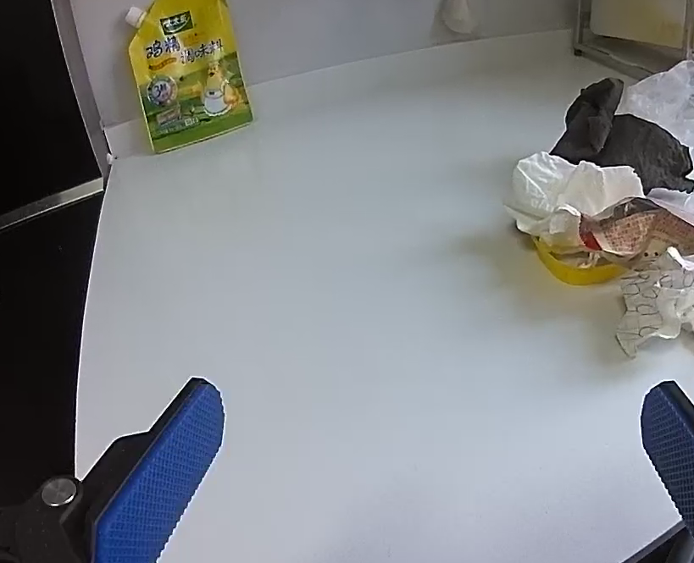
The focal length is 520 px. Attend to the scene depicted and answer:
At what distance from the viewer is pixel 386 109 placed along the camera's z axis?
0.57 metres

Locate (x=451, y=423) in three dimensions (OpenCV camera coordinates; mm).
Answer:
(50, 72, 251)

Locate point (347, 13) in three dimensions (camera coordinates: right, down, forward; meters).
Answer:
(-0.008, -0.322, 0.574)

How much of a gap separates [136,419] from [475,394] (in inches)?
7.56

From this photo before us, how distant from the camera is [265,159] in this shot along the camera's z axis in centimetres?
51.1

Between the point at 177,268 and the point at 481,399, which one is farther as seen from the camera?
the point at 177,268

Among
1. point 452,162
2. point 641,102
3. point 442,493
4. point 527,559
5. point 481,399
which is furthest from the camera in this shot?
point 452,162

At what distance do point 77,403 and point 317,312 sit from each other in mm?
169

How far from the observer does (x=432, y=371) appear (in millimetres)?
278

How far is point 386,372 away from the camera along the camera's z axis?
28.3 centimetres

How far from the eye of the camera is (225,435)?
0.871ft

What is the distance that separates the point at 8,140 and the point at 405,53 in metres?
0.49

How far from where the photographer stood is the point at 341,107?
59.5 centimetres

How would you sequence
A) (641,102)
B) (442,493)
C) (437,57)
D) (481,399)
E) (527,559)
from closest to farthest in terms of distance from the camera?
1. (527,559)
2. (442,493)
3. (481,399)
4. (641,102)
5. (437,57)

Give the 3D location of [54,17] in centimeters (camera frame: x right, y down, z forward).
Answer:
(-30.3, -24.7, 40.8)

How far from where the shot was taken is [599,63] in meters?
0.64

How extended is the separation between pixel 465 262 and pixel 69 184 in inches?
17.12

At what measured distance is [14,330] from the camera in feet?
1.18

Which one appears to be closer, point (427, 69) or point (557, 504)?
point (557, 504)

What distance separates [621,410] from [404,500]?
0.390ft

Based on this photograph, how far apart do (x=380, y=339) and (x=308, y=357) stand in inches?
1.71

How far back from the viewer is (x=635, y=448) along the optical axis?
0.22m

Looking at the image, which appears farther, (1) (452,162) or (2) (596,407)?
(1) (452,162)
